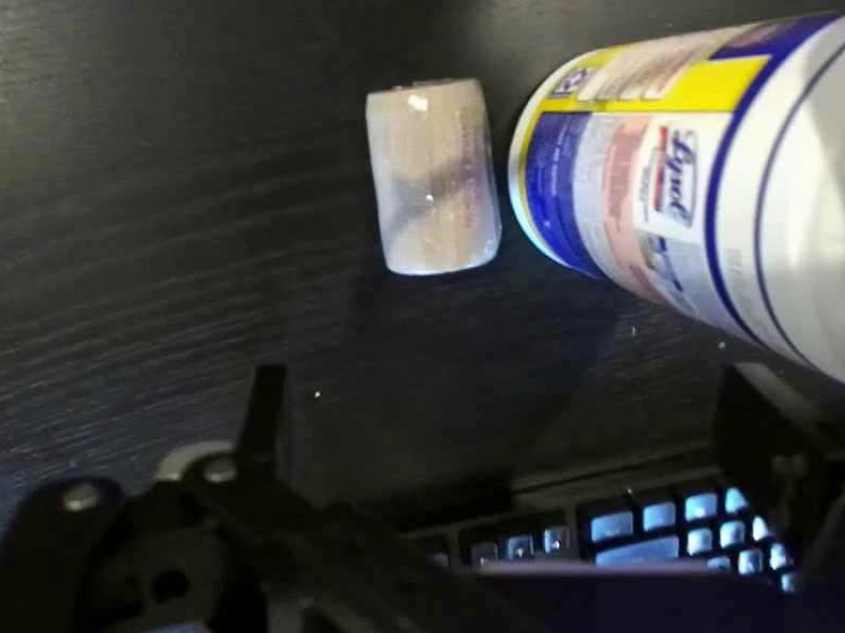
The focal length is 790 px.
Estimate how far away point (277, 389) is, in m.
0.146
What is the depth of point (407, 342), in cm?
38.0
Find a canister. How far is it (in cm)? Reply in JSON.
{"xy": [655, 166], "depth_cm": 24.9}
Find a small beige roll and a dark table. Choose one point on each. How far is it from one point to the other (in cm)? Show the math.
Small beige roll: pixel (433, 177), depth ≈ 34.0 cm
Dark table: pixel (45, 198), depth ≈ 33.3 cm
Offset across the image ≈ 16.5 cm
Depth offset = 34.0 - 33.3 = 0.7 cm
Straight-line distance = √(offset across the image² + depth offset²) = √(16.5² + 0.7²) = 16.5 cm
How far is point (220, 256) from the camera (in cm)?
35.3
